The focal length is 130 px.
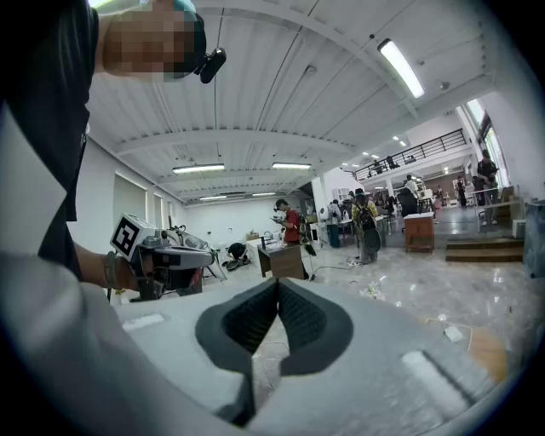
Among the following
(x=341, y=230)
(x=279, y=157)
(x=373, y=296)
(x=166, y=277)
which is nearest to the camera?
(x=166, y=277)

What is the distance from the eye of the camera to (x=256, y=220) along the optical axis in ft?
17.740

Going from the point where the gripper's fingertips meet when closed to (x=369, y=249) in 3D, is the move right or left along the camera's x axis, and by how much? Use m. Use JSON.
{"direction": "right", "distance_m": 1.858}

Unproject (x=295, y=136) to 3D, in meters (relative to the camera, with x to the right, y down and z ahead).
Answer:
(0.467, -1.678, 2.532)

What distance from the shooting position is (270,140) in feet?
7.699

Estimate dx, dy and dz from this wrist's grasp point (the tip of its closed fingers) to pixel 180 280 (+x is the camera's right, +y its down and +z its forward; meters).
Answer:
(-0.173, 0.075, 0.091)

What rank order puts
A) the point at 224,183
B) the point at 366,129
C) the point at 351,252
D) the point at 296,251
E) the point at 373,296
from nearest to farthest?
the point at 373,296
the point at 296,251
the point at 366,129
the point at 351,252
the point at 224,183

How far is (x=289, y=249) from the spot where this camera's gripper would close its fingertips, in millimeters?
1754

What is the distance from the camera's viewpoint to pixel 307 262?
3038 millimetres

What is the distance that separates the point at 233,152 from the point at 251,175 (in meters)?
1.302

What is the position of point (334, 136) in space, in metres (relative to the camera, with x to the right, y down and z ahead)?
(1.451, -1.875, 2.686)

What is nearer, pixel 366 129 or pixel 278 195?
pixel 366 129

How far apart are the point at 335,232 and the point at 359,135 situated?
290.0cm

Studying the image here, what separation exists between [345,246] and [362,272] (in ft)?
6.147

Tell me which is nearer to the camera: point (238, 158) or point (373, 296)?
point (373, 296)

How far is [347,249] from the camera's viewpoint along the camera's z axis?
3.405m

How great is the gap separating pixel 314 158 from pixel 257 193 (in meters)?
2.617

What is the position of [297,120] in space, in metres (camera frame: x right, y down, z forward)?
(0.436, -1.757, 2.090)

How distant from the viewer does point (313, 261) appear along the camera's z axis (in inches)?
121.61

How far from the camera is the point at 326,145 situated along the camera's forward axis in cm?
283.0

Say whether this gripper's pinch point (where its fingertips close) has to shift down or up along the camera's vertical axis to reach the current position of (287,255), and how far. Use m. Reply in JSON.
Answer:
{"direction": "down", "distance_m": 0.545}

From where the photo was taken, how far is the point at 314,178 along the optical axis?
4916 millimetres

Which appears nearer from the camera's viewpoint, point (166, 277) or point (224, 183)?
point (166, 277)

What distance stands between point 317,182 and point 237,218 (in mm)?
3643

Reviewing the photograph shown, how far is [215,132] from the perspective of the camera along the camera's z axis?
6.463 feet

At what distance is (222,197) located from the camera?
16.719 feet

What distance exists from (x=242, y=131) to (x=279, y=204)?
156.9 centimetres
